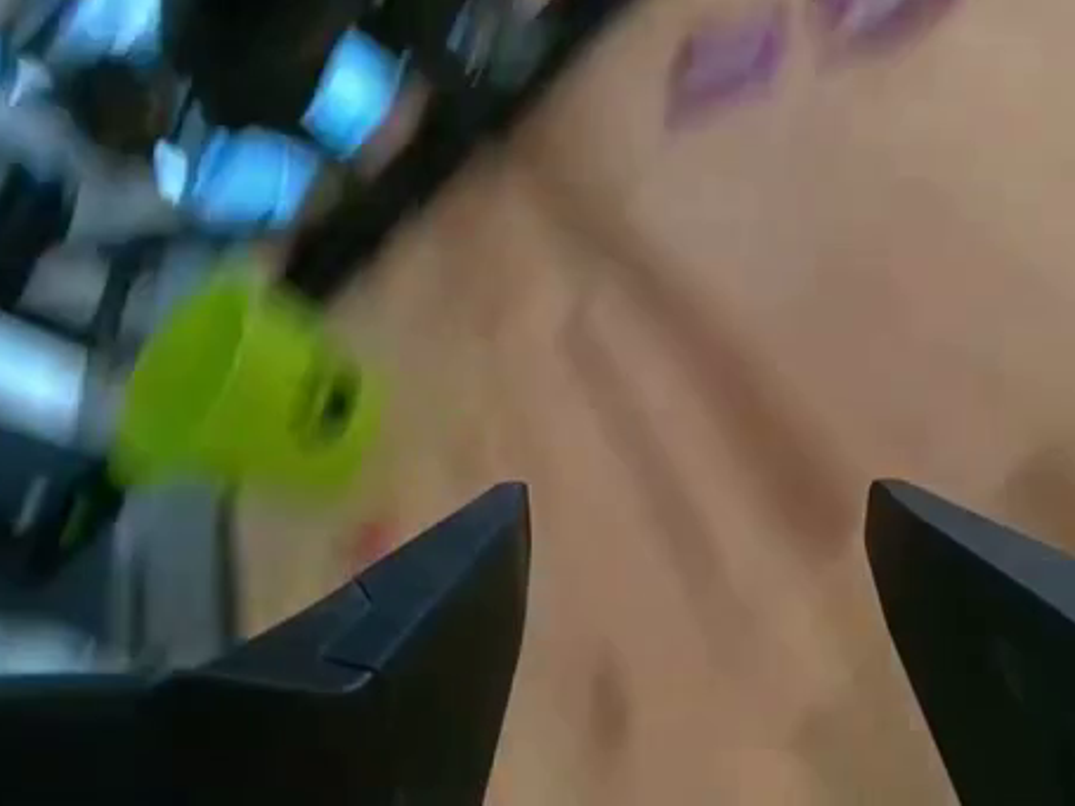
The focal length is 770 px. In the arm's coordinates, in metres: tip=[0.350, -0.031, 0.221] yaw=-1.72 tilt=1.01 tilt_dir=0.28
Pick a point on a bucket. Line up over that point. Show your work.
Bucket: pixel (251, 407)
Where the gripper would land: (1019, 699)
Gap right in the picture ~ -0.387 m
Gap up in the picture ~ 0.184 m
Picture right, in the arm's axes = (cos(yaw), sin(yaw)) = (cos(-1.72), sin(-1.72)) = (-0.149, -0.989)
Picture up, in the arm's axes = (-sin(yaw), cos(yaw)) = (0.989, -0.149)
Move = gap right * picture right + gap up * picture up = -0.387 * (-0.149, -0.989) + 0.184 * (0.989, -0.149) = (0.240, 0.355) m
Goal = tip + move = (0.350, -0.031) + (0.240, 0.355) = (0.590, 0.324) m
Length of the move = sqrt(0.240**2 + 0.355**2) = 0.429 m
Lined up already (within 0.02 m)? 0.429 >= 0.02, so no
